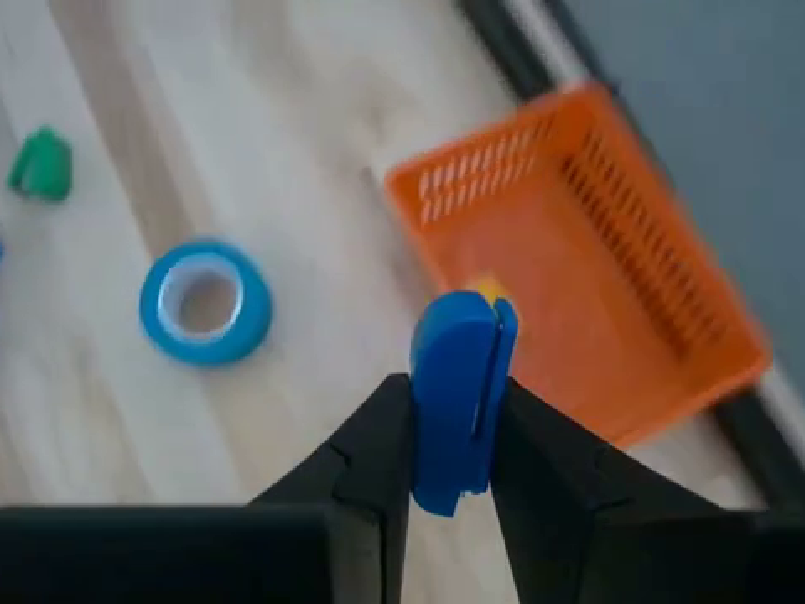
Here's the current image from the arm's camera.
How wide does the small blue stapler measure?
Approximately 15 mm
The small blue stapler — real length?
Approximately 42 mm
Need depth of the orange bin from the camera.
Approximately 291 mm
